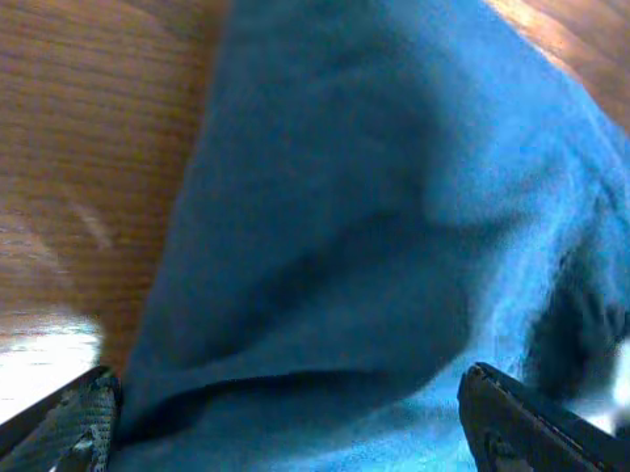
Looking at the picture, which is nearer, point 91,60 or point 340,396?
point 91,60

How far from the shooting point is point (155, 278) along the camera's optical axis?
0.117 m

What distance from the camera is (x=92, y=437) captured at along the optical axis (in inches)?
3.20

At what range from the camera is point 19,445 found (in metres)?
0.059

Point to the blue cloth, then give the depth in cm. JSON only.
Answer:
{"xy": [395, 224], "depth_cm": 14.0}

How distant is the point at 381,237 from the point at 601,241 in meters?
0.116

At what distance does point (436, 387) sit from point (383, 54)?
0.108m

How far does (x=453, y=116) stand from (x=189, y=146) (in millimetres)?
84

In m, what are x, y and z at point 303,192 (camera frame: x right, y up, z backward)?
(-0.003, 0.013, -0.124)

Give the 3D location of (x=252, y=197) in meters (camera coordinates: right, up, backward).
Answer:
(-0.017, 0.011, -0.118)

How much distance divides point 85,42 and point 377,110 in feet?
0.263

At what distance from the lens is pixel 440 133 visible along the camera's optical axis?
5.47 inches

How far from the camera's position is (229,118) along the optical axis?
0.373 ft

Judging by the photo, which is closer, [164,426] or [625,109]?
[164,426]

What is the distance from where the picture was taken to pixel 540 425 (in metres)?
0.070

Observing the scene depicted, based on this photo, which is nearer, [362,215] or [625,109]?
[362,215]

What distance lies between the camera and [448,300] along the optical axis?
0.490 ft

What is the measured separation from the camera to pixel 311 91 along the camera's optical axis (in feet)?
0.397
